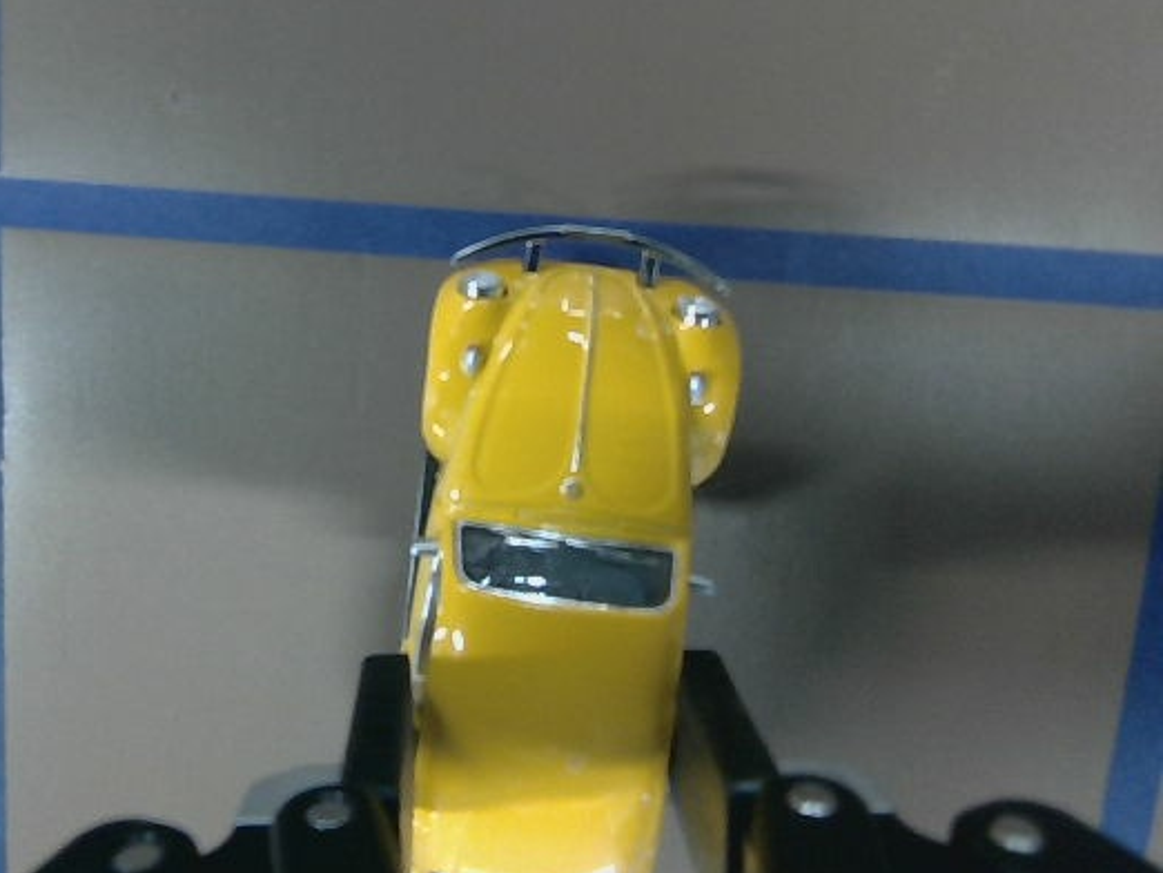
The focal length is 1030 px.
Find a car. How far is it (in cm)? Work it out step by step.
Position in the image: (580, 370)
Opposite edges: (412, 545), (690, 568)
Span in the image = √((690 − 412)² + (568 − 545)²) = 279 px
True span ≈ 4.0 cm
Distance = focal length × true span / span in the image = 1030 × 4.0 / 279 = 14.8 cm
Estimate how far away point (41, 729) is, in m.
0.229
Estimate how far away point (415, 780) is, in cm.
14.1
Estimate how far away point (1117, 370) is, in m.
0.193
